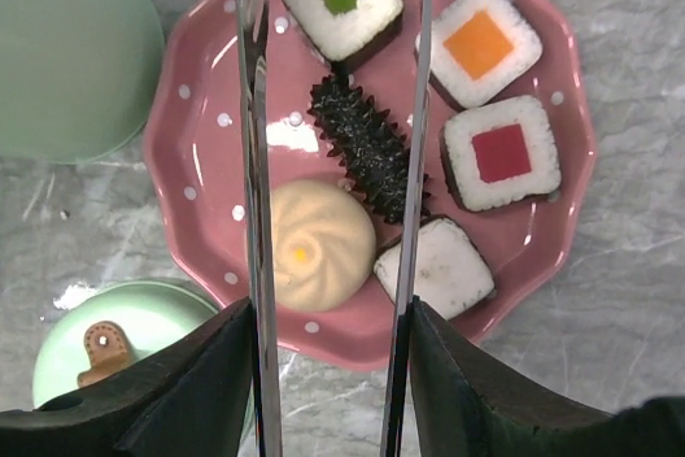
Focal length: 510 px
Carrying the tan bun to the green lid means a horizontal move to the left in the frame.
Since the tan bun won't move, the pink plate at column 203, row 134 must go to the right in the image to meet it.
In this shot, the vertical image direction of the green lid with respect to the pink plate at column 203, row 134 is down.
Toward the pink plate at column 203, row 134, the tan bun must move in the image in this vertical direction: up.
